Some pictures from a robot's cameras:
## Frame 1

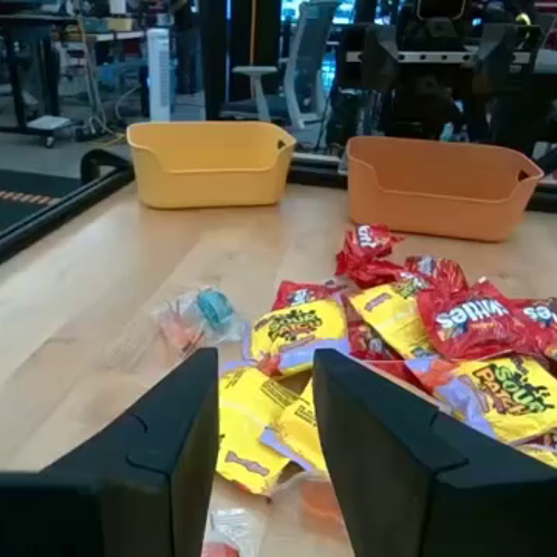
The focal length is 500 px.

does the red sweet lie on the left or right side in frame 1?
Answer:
right
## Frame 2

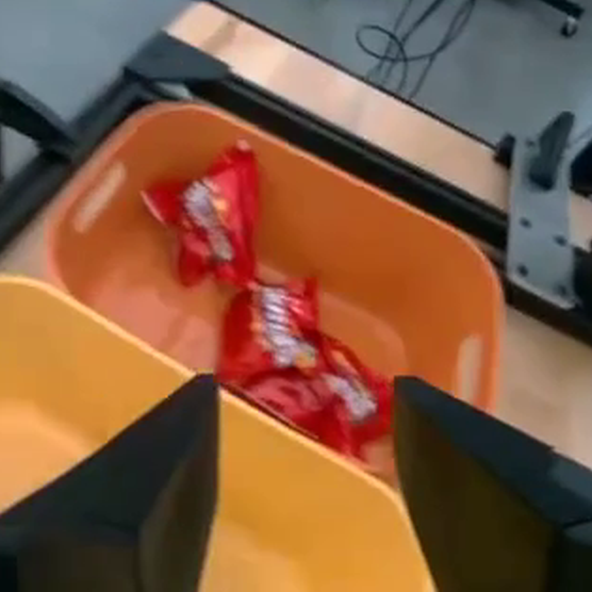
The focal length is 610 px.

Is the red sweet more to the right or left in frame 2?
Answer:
left
